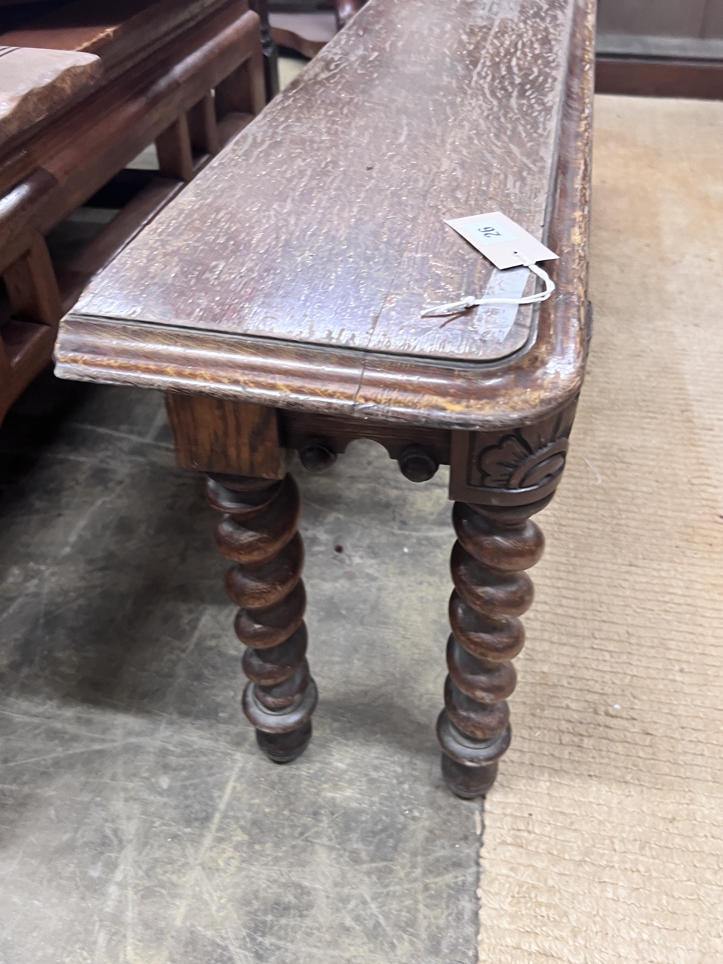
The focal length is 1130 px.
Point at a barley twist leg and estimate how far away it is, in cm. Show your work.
Location: (483, 639)
Edges: (465, 795), (500, 509)
Size in pixels = √((500 − 465)² + (795 − 509)²) = 288 px
True size ≈ 22.2 cm
Depth = focal length × true size ÷ size in pixels = 1130 × 22.2 ÷ 288 = 87.1 cm
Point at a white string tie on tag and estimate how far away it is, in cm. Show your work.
Location: (498, 301)
Edges: (421, 316), (551, 279)
Size in pixels = √((551 − 421)² + (316 − 279)²) = 135 px
True size ≈ 8.8 cm
Depth = focal length × true size ÷ size in pixels = 1130 × 8.8 ÷ 135 = 73.7 cm
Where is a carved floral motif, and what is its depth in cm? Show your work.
Location: (526, 454)
Edges: (475, 483), (572, 425)
Size in pixels = √((572 − 475)² + (483 − 425)²) = 113 px
True size ≈ 7.4 cm
Depth = focal length × true size ÷ size in pixels = 1130 × 7.4 ÷ 113 = 74.0 cm
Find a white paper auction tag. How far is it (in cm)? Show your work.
Location: (500, 239)
Edges: (446, 221), (556, 257)
Size in pixels = √((556 − 446)² + (257 − 221)²) = 116 px
True size ≈ 8.1 cm
Depth = focal length × true size ÷ size in pixels = 1130 × 8.1 ÷ 116 = 78.9 cm
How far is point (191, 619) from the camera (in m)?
1.17
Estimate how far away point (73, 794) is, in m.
1.00
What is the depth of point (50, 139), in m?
0.97
